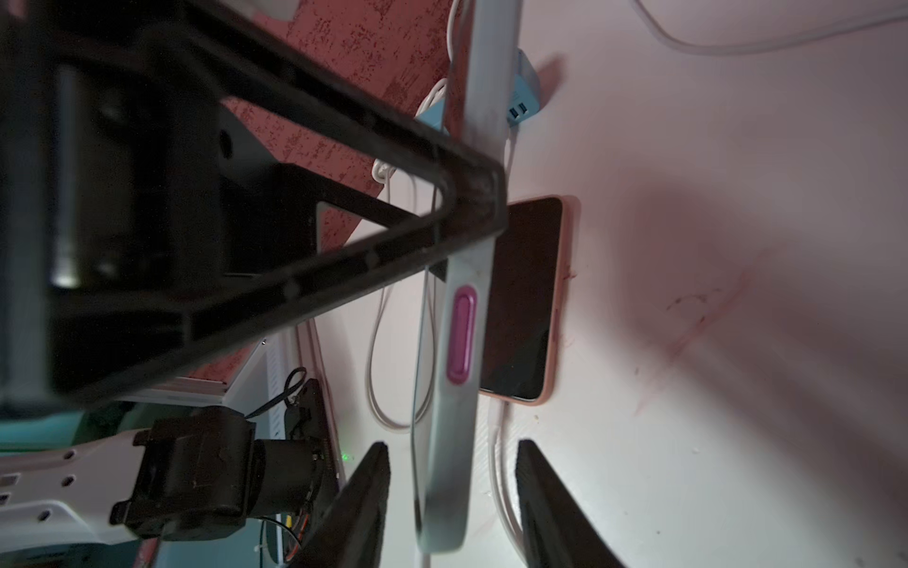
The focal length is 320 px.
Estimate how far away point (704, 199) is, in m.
0.19
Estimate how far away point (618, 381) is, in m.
0.19
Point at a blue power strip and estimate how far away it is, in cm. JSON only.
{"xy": [525, 97], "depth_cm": 29.6}
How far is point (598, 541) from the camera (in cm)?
6.0
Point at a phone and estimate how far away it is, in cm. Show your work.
Pixel: (531, 263)
Endpoints: (515, 402), (538, 198)
Size in pixels = sqrt((538 - 515)**2 + (402 - 198)**2) = 205 px
Physical size ~ 14.7 cm
Depth = focal length * physical size / size in pixels = 320 * 14.7 / 205 = 22.9 cm
